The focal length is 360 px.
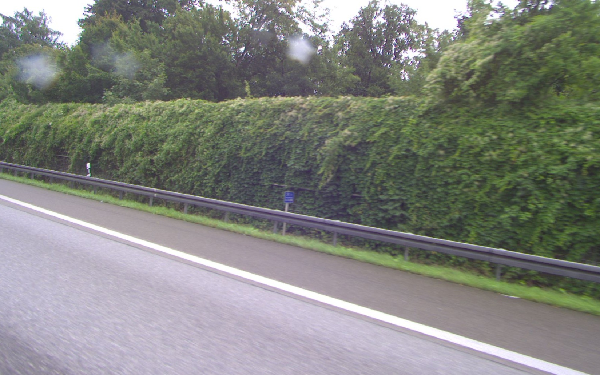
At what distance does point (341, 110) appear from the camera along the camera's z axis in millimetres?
11880

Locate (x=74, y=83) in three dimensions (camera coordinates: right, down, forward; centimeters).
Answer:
(-1420, -633, 2235)

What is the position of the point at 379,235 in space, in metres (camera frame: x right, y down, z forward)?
(1.99, 1.15, 9.07)

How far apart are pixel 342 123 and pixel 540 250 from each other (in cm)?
628

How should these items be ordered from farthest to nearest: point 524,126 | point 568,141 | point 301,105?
point 301,105, point 524,126, point 568,141

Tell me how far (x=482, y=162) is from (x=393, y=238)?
3.18m

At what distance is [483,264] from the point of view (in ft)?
31.5

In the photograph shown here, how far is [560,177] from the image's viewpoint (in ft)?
28.1

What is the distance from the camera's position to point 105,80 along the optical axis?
2235 cm

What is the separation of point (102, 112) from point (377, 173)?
14940 millimetres

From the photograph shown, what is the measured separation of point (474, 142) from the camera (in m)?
9.43

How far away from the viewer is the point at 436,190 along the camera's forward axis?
1008cm

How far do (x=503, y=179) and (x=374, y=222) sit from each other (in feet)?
11.8

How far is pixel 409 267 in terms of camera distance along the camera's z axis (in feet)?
26.8

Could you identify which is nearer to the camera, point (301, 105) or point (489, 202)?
point (489, 202)

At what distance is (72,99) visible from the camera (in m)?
22.3

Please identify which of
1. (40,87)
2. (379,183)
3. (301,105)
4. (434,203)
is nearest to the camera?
(434,203)

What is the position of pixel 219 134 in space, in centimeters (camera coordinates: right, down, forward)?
(-318, -201, 1409)

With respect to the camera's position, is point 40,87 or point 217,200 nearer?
point 217,200

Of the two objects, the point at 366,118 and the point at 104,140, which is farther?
the point at 104,140

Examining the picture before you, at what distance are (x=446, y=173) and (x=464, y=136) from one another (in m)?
1.04

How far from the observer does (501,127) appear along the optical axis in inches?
365

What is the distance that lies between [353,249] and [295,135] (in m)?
4.69
